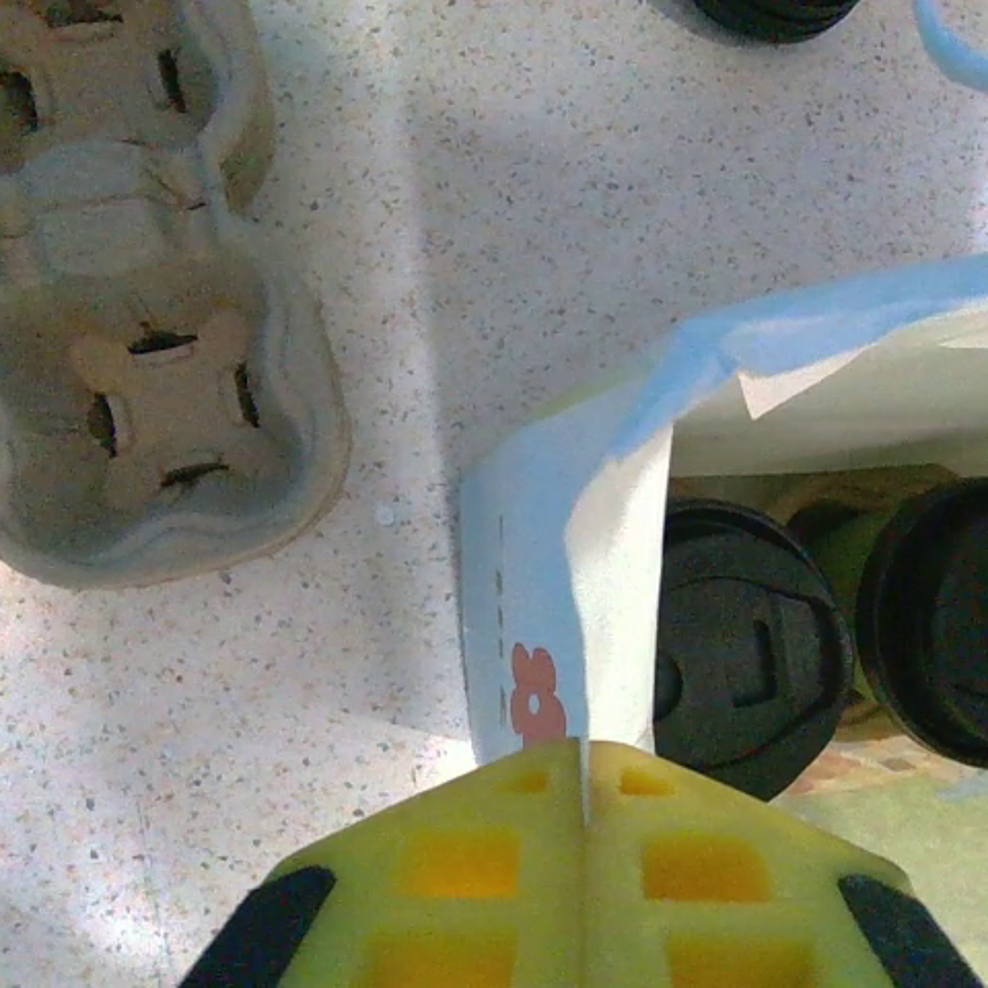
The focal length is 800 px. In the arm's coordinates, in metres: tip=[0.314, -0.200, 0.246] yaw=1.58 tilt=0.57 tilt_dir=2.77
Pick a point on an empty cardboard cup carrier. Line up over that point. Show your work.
Empty cardboard cup carrier: at (122, 309)
Where the gripper would land: (451, 608)
Error right in the image ~ -0.106 m
Error up in the image ~ 0.099 m
Image right, in the arm's axes = (cos(yaw), sin(yaw)) = (cos(1.58), sin(1.58)) = (-0.009, 1.000)
Image up, in the arm's axes = (-sin(yaw), cos(yaw)) = (-1.000, -0.009)
Move = error right * image right + error up * image up = -0.106 * (-0.009, 1.000) + 0.099 * (-1.000, -0.009) = (-0.098, -0.107) m
Target = tip + move = (0.314, -0.200) + (-0.098, -0.107) = (0.216, -0.307) m
Distance to move = sqrt((-0.098)**2 + (-0.107)**2) = 0.145 m
Lined up already (within 0.02 m)? 0.145 >= 0.02, so no
